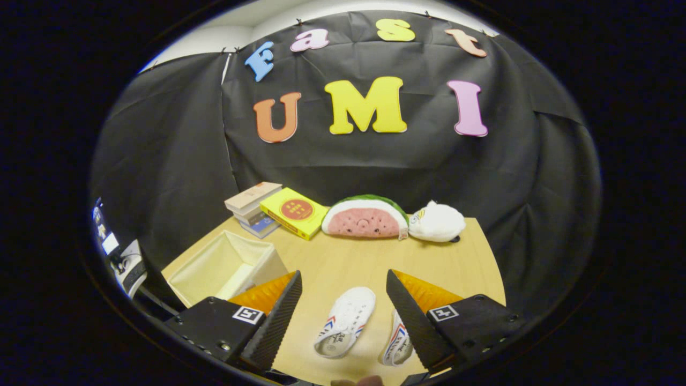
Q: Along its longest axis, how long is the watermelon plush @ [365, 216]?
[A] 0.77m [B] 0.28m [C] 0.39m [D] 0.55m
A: [B]
